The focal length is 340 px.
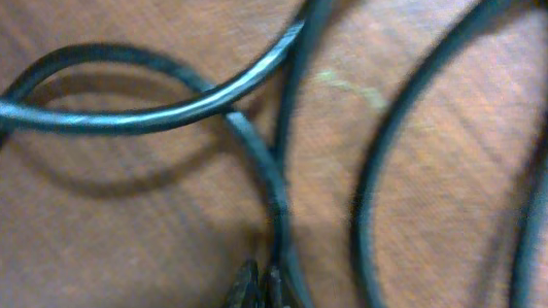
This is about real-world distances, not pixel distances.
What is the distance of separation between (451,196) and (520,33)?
44 mm

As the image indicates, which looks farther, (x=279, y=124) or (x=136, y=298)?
(x=136, y=298)

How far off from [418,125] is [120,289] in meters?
0.12

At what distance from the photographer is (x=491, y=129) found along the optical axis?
0.09 m

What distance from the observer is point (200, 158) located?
109mm

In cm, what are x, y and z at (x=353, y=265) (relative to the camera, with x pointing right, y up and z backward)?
(2.5, -3.4, -10.4)

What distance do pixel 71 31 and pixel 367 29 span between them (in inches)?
3.77

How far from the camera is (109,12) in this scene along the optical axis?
0.10 metres

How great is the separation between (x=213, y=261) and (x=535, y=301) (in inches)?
3.78

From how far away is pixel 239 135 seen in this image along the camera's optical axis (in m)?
0.10

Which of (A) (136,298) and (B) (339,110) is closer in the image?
(B) (339,110)

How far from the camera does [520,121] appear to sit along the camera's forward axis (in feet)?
0.28

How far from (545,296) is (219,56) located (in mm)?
114

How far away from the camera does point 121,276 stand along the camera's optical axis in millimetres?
127

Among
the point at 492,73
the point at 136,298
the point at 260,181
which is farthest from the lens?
the point at 136,298

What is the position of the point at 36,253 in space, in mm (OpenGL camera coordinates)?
(-100, -42, -135)

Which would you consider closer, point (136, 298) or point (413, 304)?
point (413, 304)

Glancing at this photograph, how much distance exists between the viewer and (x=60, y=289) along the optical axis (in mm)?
137

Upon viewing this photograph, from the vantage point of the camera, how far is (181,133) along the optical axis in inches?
4.26

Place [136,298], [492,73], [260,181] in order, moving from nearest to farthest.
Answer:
[492,73] < [260,181] < [136,298]

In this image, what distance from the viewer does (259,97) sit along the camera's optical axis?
0.328 feet

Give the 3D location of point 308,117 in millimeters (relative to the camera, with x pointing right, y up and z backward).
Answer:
(10, 10, -98)

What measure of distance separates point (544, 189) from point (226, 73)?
90 mm
